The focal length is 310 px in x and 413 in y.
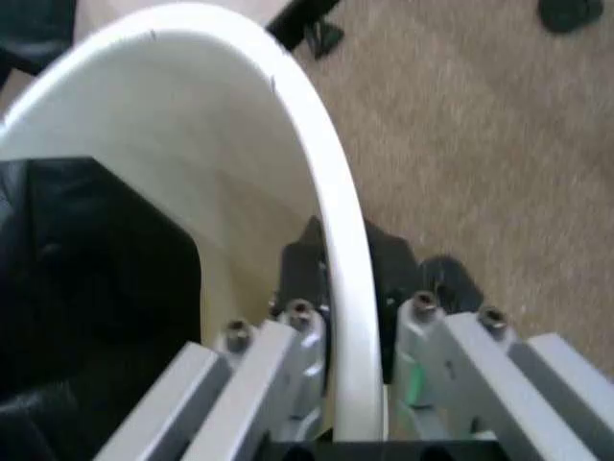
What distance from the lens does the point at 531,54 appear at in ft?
1.12

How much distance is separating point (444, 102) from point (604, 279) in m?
0.20

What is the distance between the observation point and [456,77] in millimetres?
365

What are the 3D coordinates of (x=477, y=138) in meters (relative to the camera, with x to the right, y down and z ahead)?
(0.189, -0.077, 0.337)

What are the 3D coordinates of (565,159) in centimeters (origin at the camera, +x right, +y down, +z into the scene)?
(25.6, -5.4, 30.1)

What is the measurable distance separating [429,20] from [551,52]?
13.8 centimetres

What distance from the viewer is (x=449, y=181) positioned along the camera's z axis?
0.34 m

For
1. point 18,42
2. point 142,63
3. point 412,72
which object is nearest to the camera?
point 142,63

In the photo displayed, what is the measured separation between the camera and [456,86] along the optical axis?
14.25 inches

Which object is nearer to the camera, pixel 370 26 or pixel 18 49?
pixel 18 49

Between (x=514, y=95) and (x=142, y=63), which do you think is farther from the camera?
(x=514, y=95)

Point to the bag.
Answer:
[86, 279]

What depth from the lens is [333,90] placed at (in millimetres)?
422

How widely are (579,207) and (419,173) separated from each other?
0.477 ft

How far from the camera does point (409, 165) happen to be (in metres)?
0.36

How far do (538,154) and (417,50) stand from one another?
0.554 feet

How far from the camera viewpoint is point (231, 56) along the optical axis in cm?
13.2

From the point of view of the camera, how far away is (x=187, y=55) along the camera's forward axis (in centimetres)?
14.5
